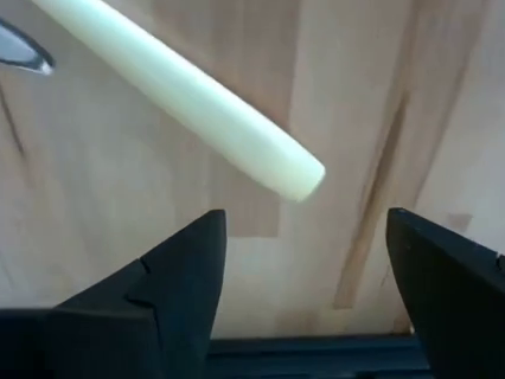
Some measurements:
Report fingertip-to-cream handle at 260,148 range. (Unit: inches) Leave out the unit. Answer: 1.4
